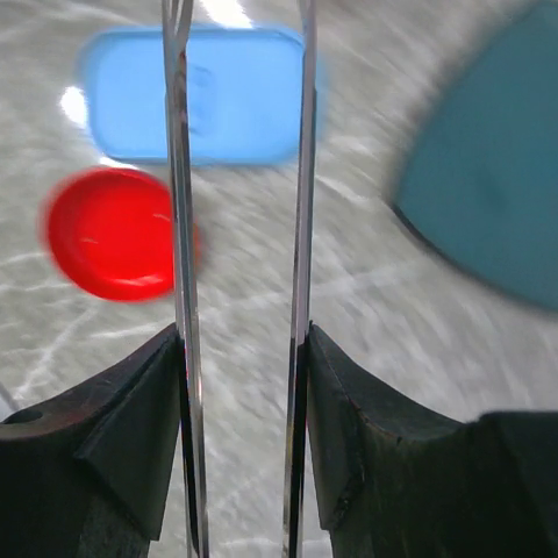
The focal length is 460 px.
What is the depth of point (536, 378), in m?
0.363
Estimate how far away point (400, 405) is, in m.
0.083
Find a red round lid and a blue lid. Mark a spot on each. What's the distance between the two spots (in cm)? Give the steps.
Red round lid: pixel (107, 215), depth ≈ 35.4 cm
Blue lid: pixel (244, 74), depth ≈ 34.1 cm
Offset across the image ≈ 14.9 cm
Depth offset = 35.4 − 34.1 = 1.3 cm
Distance = √(offset across the image² + depth offset²) = √(14.9² + 1.3²) = 15.0 cm
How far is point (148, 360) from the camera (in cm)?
11.0
